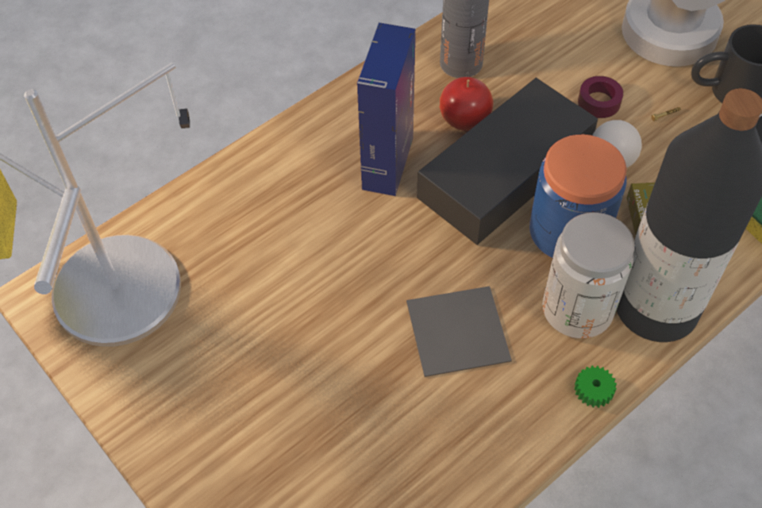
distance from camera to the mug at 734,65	1147 mm.
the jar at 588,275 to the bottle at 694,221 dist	116 mm.
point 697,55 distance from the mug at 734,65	77 mm.
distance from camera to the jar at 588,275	923 mm.
